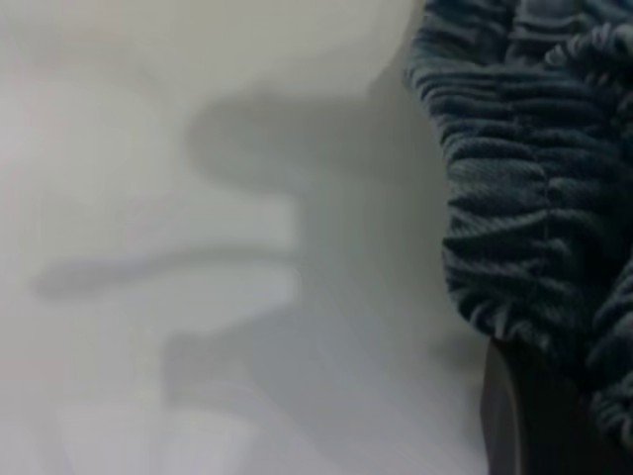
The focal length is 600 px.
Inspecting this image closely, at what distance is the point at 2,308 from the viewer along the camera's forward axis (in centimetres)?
17.0

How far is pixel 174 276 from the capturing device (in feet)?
0.575

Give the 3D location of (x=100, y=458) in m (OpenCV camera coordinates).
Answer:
(-0.062, 0.060, 0.172)

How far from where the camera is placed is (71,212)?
174mm

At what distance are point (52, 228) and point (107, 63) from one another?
0.050 m

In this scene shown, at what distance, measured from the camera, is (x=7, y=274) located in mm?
171

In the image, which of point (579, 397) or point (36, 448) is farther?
point (36, 448)

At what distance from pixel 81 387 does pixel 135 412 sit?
0.016 metres

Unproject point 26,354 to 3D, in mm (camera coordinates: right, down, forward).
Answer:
(-83, 31, 171)

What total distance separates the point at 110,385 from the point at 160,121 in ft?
0.253

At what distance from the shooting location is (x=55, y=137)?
174 mm

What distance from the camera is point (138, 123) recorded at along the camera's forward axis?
176 millimetres

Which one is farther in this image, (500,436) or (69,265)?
(69,265)

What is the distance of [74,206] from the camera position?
17.4cm

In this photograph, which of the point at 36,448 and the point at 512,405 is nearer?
the point at 512,405

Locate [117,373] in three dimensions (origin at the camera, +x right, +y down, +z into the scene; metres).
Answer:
(-0.058, 0.037, 0.173)

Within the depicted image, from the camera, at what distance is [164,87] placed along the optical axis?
177 mm

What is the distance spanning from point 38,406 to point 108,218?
0.184ft

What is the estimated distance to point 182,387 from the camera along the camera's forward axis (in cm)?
17.4

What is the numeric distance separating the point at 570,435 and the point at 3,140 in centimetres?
16.1

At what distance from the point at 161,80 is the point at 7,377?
9.4 centimetres
